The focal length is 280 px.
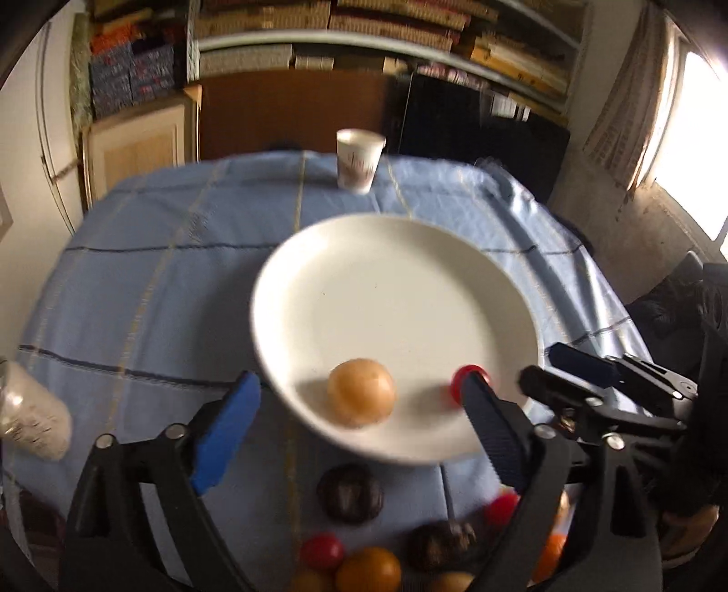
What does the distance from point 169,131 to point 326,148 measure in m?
0.704

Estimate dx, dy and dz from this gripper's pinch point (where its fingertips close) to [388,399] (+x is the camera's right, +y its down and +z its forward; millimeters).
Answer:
(19, 31, 46)

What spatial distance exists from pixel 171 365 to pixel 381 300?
20.0 cm

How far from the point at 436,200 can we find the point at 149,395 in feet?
1.535

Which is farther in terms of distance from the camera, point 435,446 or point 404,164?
point 404,164

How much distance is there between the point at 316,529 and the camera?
13.5cm

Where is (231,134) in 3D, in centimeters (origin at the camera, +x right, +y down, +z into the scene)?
(-54.1, -69.7, 93.8)

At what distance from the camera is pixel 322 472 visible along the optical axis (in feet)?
0.537

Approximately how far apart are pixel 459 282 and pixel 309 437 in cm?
22.0

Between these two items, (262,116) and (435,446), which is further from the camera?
(262,116)

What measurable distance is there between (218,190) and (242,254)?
0.173 m

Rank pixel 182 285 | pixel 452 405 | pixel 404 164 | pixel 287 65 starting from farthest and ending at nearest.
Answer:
pixel 287 65
pixel 404 164
pixel 182 285
pixel 452 405

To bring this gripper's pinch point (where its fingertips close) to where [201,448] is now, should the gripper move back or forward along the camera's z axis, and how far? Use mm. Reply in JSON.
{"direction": "back", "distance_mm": 69}

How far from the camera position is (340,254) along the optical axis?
0.284 metres

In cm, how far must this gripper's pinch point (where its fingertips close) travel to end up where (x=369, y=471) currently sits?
7.9

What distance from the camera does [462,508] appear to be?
15.2 centimetres

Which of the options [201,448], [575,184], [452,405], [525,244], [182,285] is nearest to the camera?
[201,448]

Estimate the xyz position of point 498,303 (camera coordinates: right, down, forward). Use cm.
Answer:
(14.6, 0.3, 26.9)

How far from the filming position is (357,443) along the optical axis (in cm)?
14.9

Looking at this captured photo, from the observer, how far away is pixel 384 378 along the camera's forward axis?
17.9 cm

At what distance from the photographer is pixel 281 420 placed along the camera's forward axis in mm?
184

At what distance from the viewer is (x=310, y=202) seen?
1.231 feet

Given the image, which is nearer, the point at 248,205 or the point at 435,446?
the point at 435,446

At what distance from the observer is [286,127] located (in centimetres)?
98.0

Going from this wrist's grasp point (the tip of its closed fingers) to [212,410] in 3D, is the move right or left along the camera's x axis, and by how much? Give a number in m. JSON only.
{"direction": "left", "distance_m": 0.048}

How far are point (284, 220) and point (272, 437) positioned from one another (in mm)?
260

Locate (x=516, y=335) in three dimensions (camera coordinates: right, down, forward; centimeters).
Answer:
(15.1, 3.4, 23.9)
